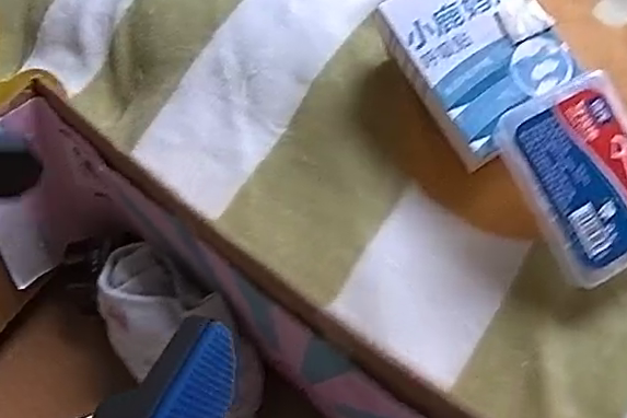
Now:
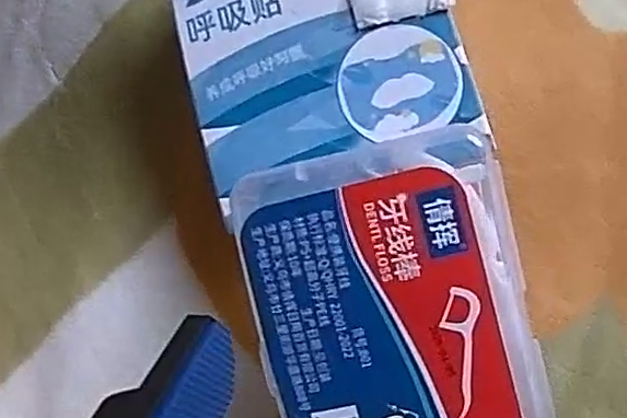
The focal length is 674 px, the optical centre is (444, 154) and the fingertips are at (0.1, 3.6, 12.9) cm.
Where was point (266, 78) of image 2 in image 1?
[475, 77]
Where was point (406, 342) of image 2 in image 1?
[602, 166]
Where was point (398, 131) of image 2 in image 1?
[550, 88]
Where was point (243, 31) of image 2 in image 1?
[454, 56]
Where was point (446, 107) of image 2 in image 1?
[566, 73]
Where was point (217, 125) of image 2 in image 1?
[456, 106]
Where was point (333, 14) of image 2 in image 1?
[498, 39]
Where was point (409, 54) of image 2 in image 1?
[542, 51]
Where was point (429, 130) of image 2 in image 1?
[563, 84]
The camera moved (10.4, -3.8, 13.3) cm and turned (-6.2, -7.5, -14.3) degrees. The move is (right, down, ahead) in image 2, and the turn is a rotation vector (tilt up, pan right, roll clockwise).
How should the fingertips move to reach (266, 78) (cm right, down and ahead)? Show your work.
Match in image 1: (475, 77)
Lens distortion: small
With the camera's turn undone = (475, 77) rotated by (6.2, 7.5, 14.3) degrees = (593, 22)
Parallax in x = 593 − 266 = 327 px
Pixels from centre = 593 − 444 = 149 px
Depth = (focal length × move right − pixels from centre × move ahead) ÷ parallax = (674 × 10.4 − 149 × 13.3) ÷ 327 = (7009.6 − 1981.7) ÷ 327 = 5027.9 ÷ 327 = 15.4 cm
Right of the camera = (x − centre x) × depth ÷ focal length = (266 − 444) × 15.4 ÷ 674 = -4.1 cm
Down from the camera = (y − centre y) × depth ÷ focal length = (78 − 154) × 15.4 ÷ 674 = -1.7 cm
From the fingertips = (right, down, depth) − fingertips = (-4.1, -1.7, 15.4) − (0.1, 3.6, 12.9) = (-4.2, -5.3, 2.5) cm
If I closed now, would that point be between the fingertips? no
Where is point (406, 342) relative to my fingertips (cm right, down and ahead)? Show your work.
Match in image 1: (602, 166)
Lens distortion: small
With the camera's turn undone = (602, 166) rotated by (6.2, 7.5, 14.3) degrees = (699, 144)
Parallax in x = 699 − 406 = 293 px
Pixels from centre = 699 − 444 = 255 px
Depth = (focal length × move right − pixels from centre × move ahead) ÷ parallax = (674 × 10.4 − 255 × 13.3) ÷ 293 = (7009.6 − 3391.5) ÷ 293 = 3618.1 ÷ 293 = 12.3 cm
Right of the camera = (x − centre x) × depth ÷ focal length = (406 − 444) × 12.3 ÷ 674 = -0.7 cm
Down from the camera = (y − centre y) × depth ÷ focal length = (342 − 154) × 12.3 ÷ 674 = 3.4 cm
From the fingertips = (right, down, depth) − fingertips = (-0.7, 3.4, 12.3) − (0.1, 3.6, 12.9) = (-0.8, -0.2, -0.6) cm
If I closed now, would that point be between the fingertips? yes
